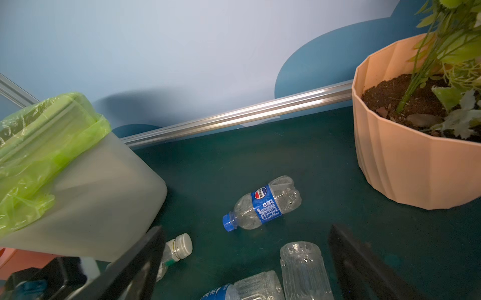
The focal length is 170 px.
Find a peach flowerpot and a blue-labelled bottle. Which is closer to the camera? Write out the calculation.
Peach flowerpot: at (423, 169), depth ≈ 19.0 cm
Blue-labelled bottle: at (276, 199), depth ≈ 30.8 cm
Comparison: 19.0 < 30.8
Closer to the camera: peach flowerpot
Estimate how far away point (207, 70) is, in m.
0.434
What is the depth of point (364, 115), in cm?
21.5
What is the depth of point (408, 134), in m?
0.172
